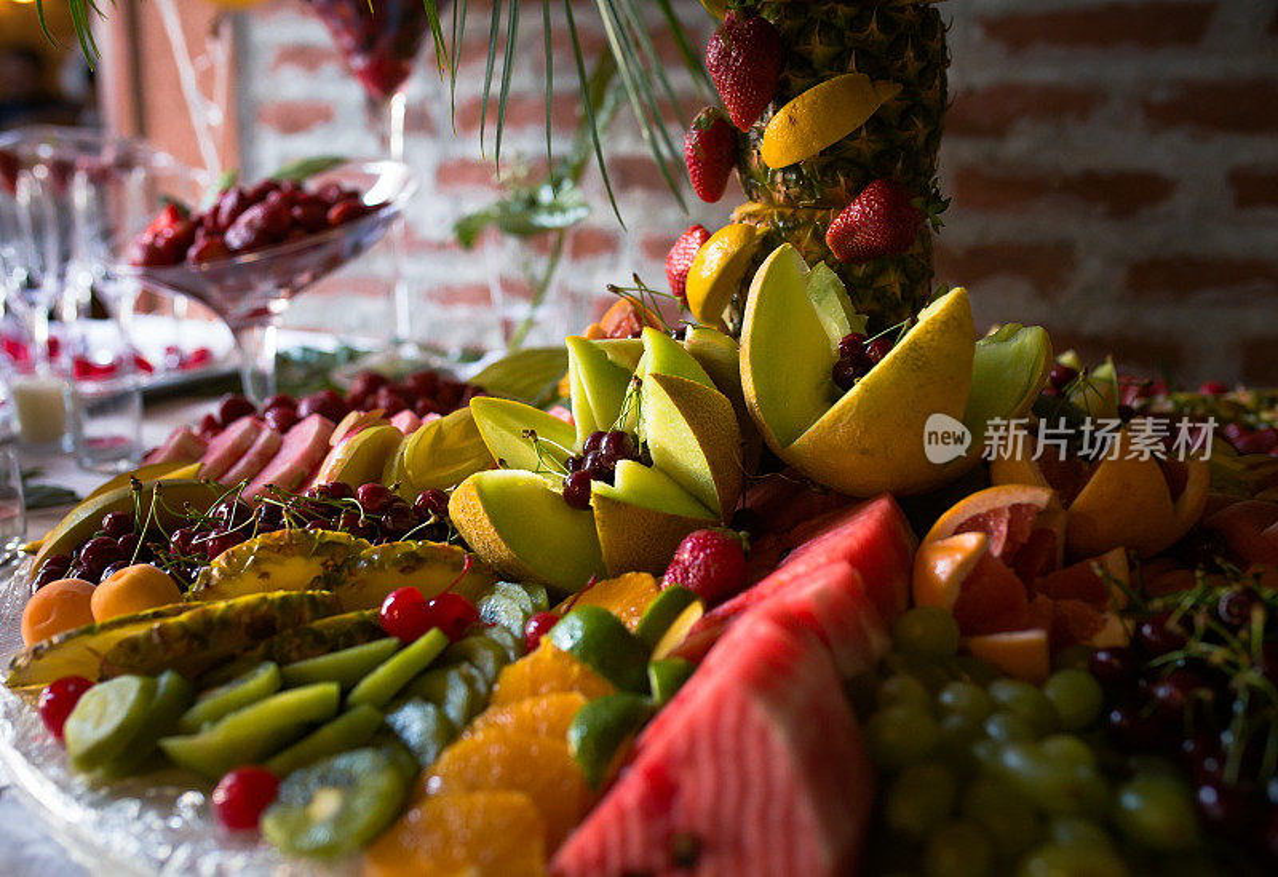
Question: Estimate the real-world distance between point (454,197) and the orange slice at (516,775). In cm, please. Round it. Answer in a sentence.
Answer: It comes to 126 centimeters.

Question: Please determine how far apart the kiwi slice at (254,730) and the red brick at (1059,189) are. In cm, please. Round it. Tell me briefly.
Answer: roughly 92 centimeters

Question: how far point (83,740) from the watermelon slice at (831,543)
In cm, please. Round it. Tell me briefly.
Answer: Around 31 centimeters.

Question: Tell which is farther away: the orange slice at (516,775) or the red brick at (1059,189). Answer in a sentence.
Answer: The red brick is further away.

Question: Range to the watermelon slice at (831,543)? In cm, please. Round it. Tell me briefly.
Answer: Close to 65 centimeters.

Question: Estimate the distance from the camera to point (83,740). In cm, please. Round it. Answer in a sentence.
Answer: That's 61 centimeters.

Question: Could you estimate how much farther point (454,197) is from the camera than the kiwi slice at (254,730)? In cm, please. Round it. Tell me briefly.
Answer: 115 centimeters farther.

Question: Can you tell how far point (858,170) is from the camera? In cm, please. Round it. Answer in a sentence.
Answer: I'd say 76 centimeters.

